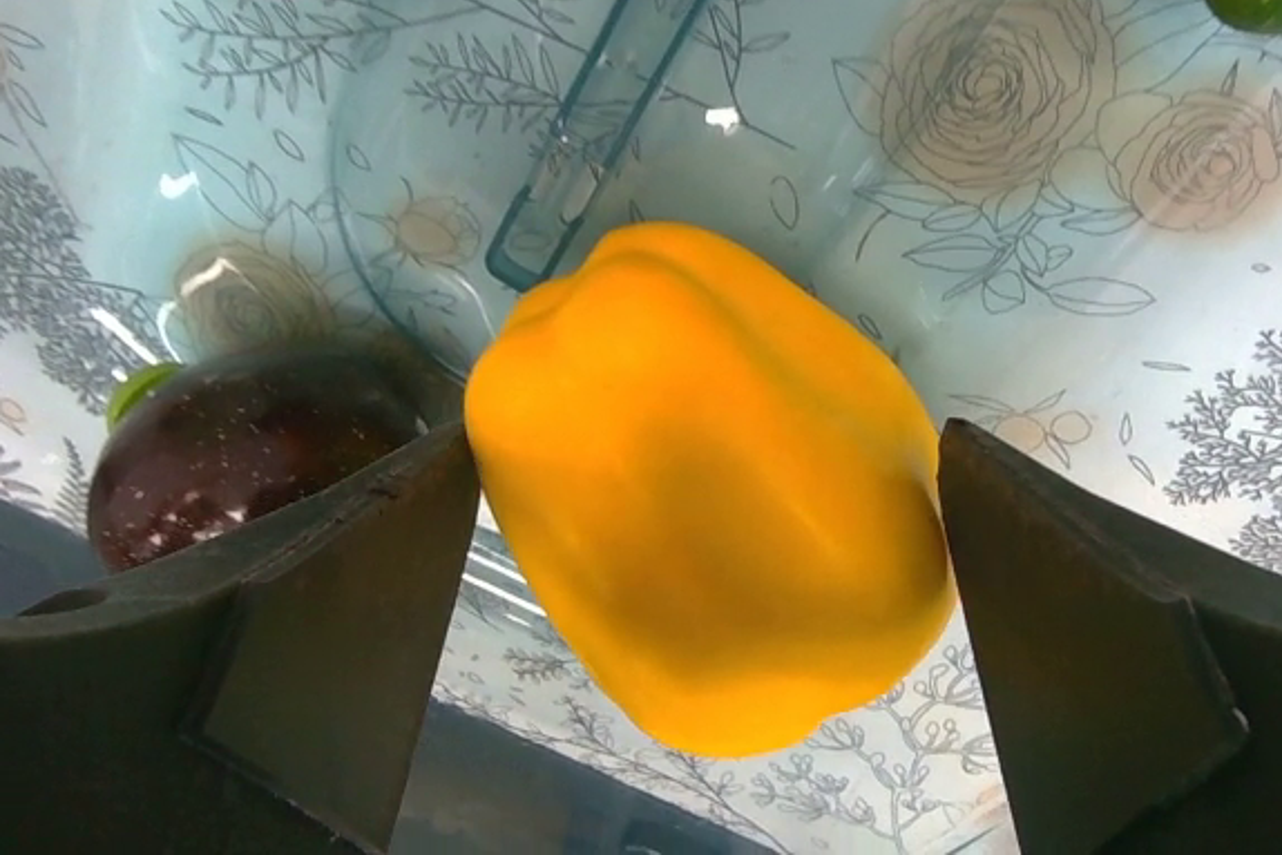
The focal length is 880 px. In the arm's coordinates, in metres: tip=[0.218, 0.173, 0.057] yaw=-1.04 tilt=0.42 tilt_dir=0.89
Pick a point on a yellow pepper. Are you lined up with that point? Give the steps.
Yellow pepper: pixel (706, 458)
Going straight down, the gripper lands at: (707, 441)
Offset right in the picture ≈ 0.003 m
Offset up in the picture ≈ 0.009 m
Picture right, in the arm's axes = (cos(yaw), sin(yaw)) = (cos(-1.04), sin(-1.04)) = (0.506, -0.862)
Picture up, in the arm's axes = (-sin(yaw), cos(yaw)) = (0.862, 0.506)
Move = offset right * picture right + offset up * picture up = 0.003 * (0.506, -0.862) + 0.009 * (0.862, 0.506) = (0.009, 0.002) m
New position = tip + move = (0.218, 0.173) + (0.009, 0.002) = (0.227, 0.175) m
Length of the move = sqrt(0.009^2 + 0.002^2) = 0.009 m
Lined up (within 0.02 m)? 0.009 < 0.02, so yes
